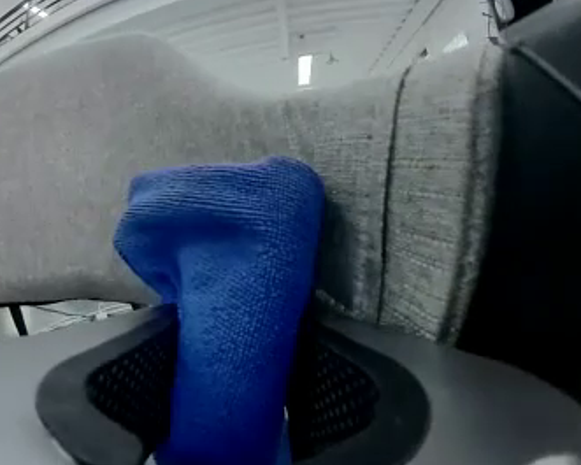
Does the spot at (334, 21) lie farther from the camera than the spot at (246, 334)?
Yes.

Which is further off, the spot at (74, 258) or the blue cloth at (220, 306)?
I think the spot at (74, 258).

Can you tell how far the spot at (134, 69) is from the camera (inches)? Roughly is fine.
Estimated at 7 inches.

does the spot at (48, 264) exceed 3.1 inches in distance from the camera
Yes.

Can you measure the blue cloth at (220, 306) to the spot at (334, 21) (inches)? Roughly is fine.
Estimated: 162 inches.

What depth does the camera see the spot at (127, 14) at (inches)? Roughly is fine.
Approximately 67 inches.

